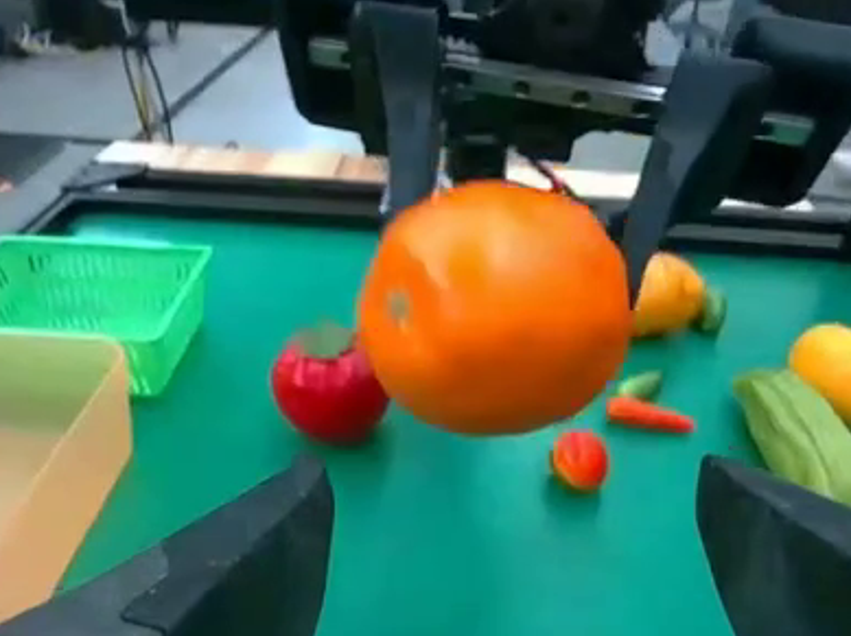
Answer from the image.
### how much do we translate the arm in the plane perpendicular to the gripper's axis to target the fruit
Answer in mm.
Left: 2 millimetres; up: 11 millimetres.

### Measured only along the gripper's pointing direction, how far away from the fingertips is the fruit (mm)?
About 61 millimetres.

